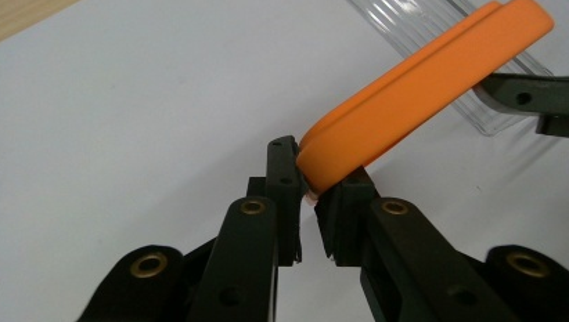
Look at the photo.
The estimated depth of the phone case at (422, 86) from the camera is 9 centimetres.
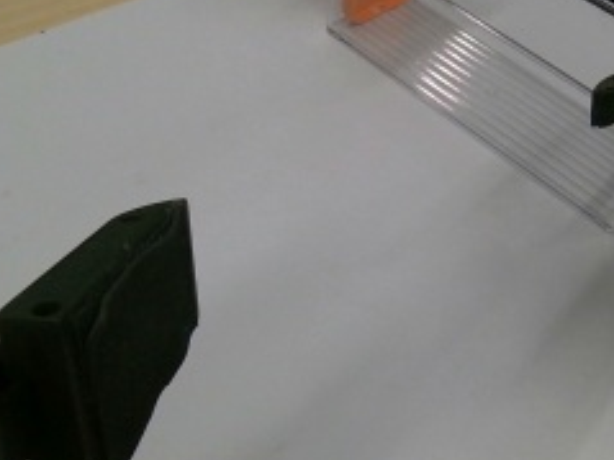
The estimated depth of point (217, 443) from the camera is 24 centimetres.
